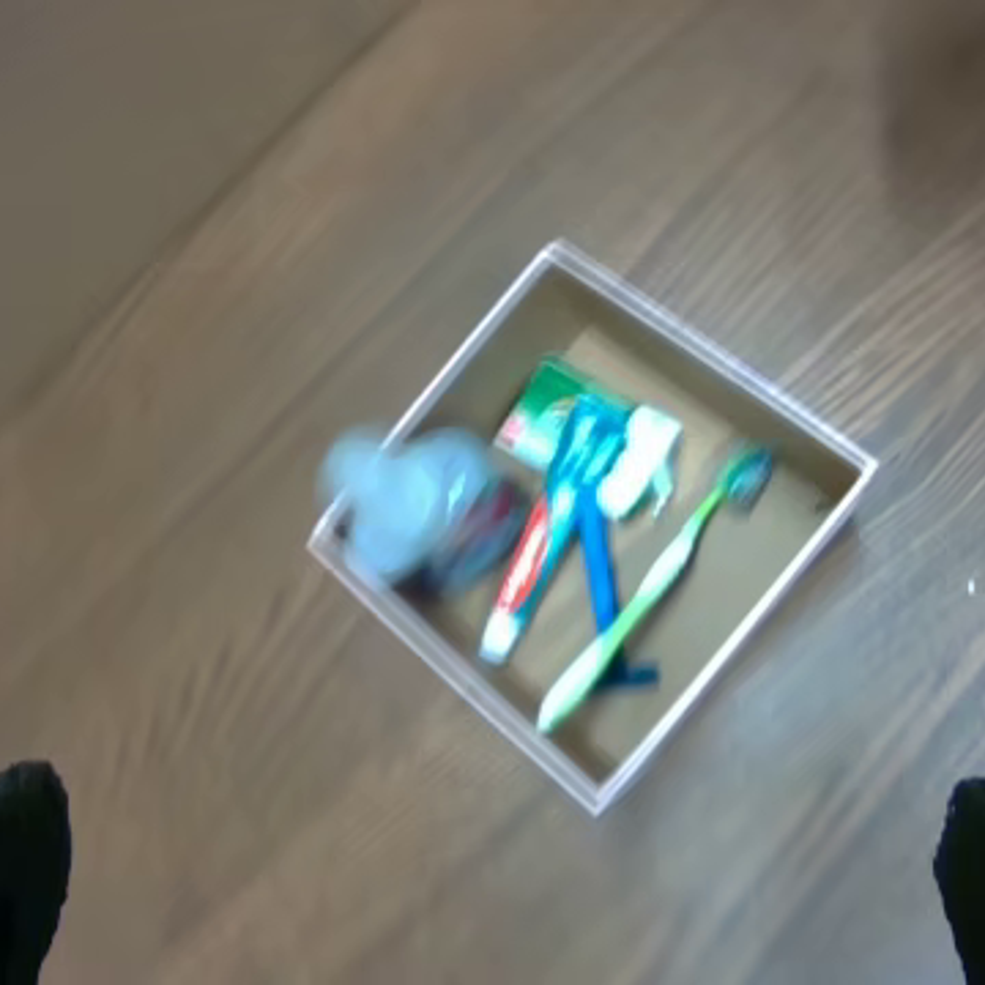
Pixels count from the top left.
[request] how far is the green toothbrush near x=742, y=480 away from the gripper tips
No need to be exact. Don't use digits.
[reply] Forty centimetres.
